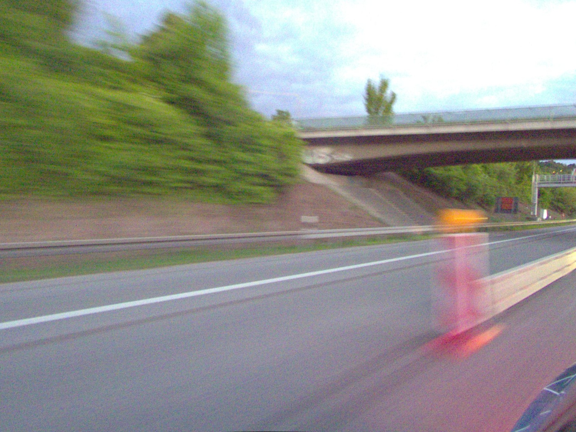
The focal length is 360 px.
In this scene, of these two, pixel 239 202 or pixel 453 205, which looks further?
pixel 453 205

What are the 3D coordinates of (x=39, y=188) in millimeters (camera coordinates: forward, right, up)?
(12183, -8825, 940)

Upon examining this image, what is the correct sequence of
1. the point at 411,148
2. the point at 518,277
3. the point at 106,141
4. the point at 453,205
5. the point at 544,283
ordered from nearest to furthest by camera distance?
1. the point at 518,277
2. the point at 544,283
3. the point at 106,141
4. the point at 411,148
5. the point at 453,205

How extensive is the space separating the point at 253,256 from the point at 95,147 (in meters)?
7.42

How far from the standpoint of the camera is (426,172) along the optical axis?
43.6 m

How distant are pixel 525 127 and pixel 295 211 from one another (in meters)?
16.8

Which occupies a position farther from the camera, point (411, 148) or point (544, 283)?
point (411, 148)

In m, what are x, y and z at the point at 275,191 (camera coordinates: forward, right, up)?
(20.46, -0.74, 1.35)

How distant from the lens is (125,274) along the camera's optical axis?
8.26 meters

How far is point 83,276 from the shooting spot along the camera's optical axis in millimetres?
7879

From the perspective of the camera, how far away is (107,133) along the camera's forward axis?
552 inches

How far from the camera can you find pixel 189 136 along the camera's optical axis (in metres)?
15.5

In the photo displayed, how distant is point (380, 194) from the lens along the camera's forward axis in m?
32.5

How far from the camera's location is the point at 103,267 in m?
8.97

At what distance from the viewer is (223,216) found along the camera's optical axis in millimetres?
16953

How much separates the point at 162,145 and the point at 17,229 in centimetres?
626

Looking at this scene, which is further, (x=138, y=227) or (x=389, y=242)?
(x=389, y=242)

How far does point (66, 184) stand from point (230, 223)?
6.94m

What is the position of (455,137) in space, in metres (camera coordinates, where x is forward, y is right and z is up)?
(27.40, 12.45, 5.66)

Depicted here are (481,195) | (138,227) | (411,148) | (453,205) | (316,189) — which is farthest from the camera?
(481,195)

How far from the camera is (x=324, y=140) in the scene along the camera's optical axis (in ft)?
96.8

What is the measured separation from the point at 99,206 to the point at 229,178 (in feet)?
25.6

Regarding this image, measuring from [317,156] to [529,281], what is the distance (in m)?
24.2
